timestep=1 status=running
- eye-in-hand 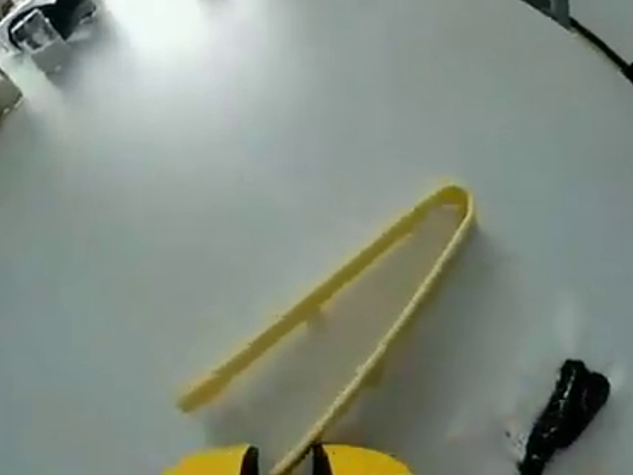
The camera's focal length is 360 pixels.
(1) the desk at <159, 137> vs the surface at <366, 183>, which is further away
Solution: The desk at <159, 137>.
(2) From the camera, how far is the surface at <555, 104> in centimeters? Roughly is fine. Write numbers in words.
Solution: Seventeen centimetres.
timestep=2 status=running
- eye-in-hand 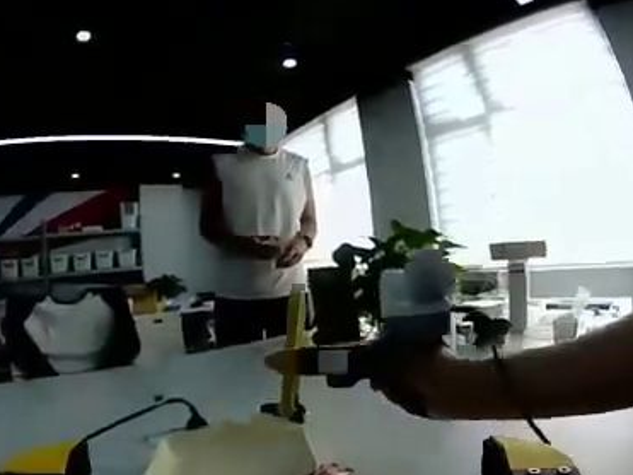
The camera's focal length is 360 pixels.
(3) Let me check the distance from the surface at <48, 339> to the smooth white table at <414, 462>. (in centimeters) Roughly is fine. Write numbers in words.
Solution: One hundred eight centimetres.
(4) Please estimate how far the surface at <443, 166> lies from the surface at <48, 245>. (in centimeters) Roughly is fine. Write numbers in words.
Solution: Four hundred seventy-five centimetres.
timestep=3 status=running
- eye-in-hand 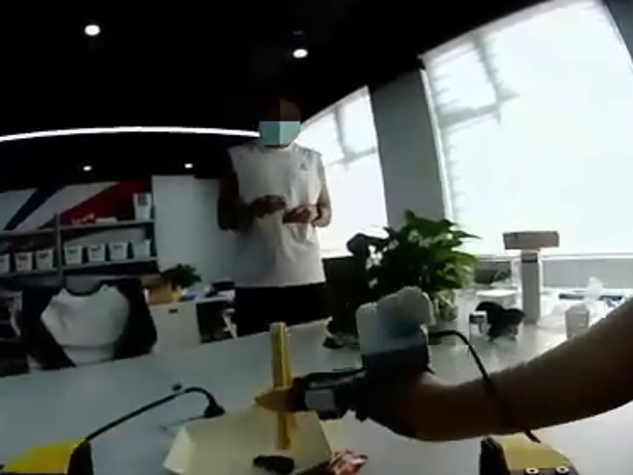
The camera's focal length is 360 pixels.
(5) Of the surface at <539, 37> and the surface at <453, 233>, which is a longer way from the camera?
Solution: The surface at <539, 37>.
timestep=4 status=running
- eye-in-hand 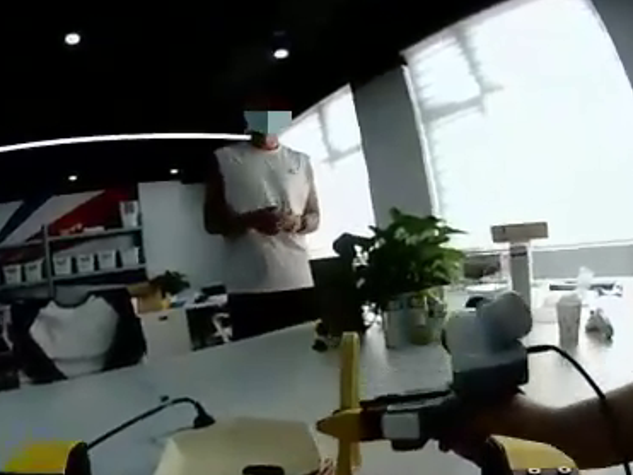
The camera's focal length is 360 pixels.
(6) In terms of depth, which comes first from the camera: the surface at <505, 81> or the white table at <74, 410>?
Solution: The white table at <74, 410>.
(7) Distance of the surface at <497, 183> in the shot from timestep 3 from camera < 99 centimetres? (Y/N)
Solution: N.
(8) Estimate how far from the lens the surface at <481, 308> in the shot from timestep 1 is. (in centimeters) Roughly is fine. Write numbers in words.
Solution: Thirteen centimetres.
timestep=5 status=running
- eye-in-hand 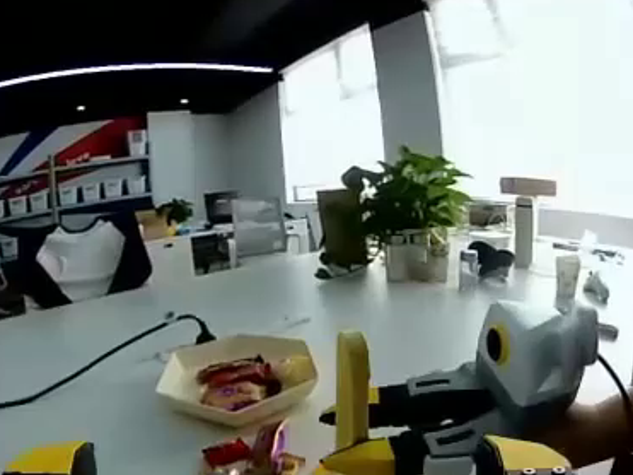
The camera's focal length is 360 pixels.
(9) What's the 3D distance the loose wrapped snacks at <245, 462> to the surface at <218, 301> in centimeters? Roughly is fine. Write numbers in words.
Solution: Fifty-eight centimetres.
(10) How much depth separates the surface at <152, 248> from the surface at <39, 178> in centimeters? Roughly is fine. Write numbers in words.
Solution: One hundred seventeen centimetres.
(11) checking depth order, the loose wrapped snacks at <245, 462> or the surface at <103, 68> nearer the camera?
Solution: The loose wrapped snacks at <245, 462>.
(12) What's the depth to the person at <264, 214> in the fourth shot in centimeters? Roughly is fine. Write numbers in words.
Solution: One hundred thirty-three centimetres.
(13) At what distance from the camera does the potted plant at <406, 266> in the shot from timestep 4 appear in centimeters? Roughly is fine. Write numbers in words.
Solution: Ninety-two centimetres.
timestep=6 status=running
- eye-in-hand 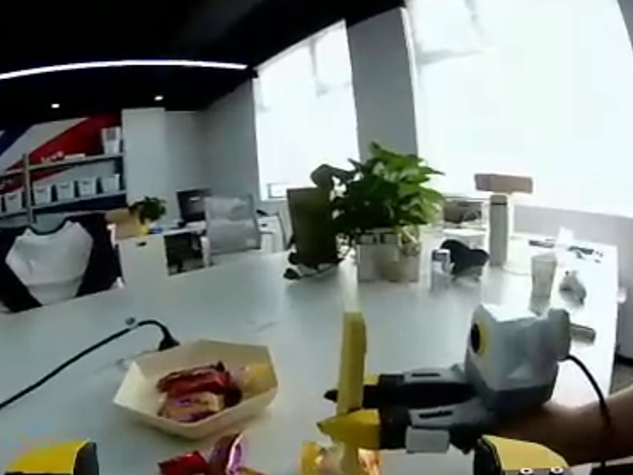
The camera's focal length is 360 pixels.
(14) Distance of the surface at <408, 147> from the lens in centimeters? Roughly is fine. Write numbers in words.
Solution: Two hundred sixty-nine centimetres.
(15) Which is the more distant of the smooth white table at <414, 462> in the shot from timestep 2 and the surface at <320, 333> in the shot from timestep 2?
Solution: The surface at <320, 333> in the shot from timestep 2.
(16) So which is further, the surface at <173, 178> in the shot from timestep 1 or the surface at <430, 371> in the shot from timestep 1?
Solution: The surface at <173, 178> in the shot from timestep 1.
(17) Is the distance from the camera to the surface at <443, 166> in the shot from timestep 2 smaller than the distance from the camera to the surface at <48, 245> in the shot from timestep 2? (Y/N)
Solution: Y.
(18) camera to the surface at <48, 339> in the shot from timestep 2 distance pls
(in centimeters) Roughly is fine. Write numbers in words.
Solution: Eighty-six centimetres.
